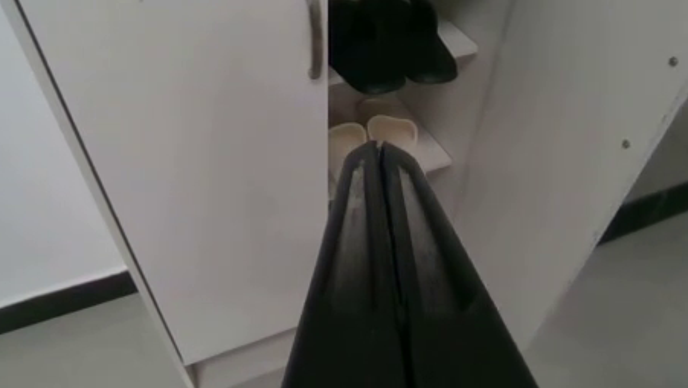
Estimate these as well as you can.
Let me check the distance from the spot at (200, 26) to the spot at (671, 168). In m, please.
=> Estimated: 0.978 m.
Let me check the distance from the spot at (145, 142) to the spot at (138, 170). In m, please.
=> Estimated: 0.033 m.
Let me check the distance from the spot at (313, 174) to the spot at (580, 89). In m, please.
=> Estimated: 0.321 m.
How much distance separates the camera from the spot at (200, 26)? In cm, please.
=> 40.9 cm.
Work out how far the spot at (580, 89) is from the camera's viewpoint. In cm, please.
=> 56.8 cm from the camera.
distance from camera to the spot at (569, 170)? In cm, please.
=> Maybe 63.4 cm.
